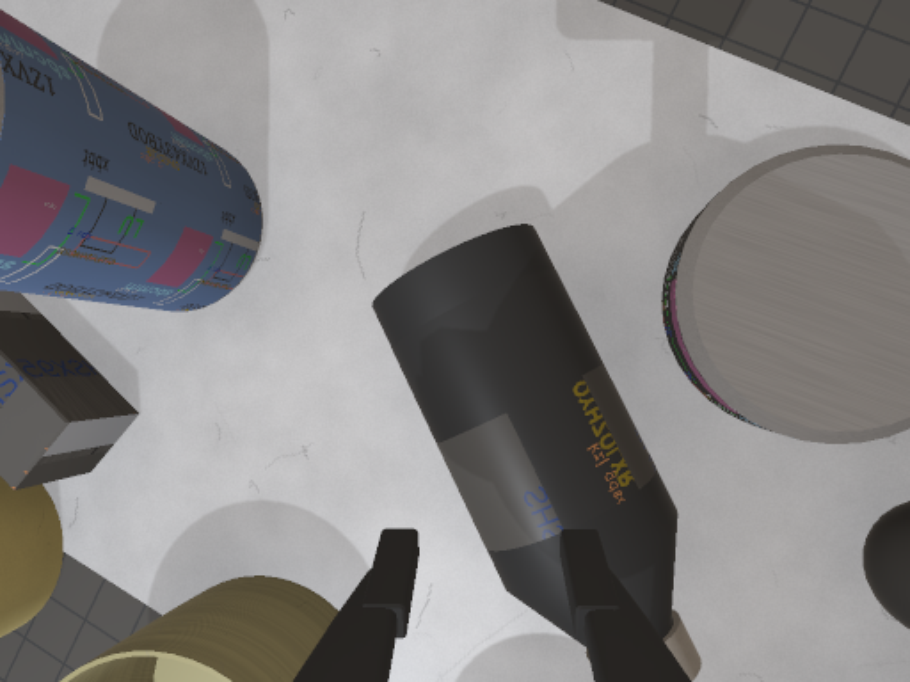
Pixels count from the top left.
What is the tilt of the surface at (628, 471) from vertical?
44 degrees
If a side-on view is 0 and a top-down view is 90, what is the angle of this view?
80 degrees
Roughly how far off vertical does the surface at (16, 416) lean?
90 degrees
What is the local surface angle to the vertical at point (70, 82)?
1 degree
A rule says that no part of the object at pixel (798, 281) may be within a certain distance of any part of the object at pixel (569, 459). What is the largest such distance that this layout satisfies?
2 cm
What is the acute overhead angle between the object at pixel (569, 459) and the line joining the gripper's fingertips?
65 degrees
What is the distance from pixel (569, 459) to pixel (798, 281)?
8 cm
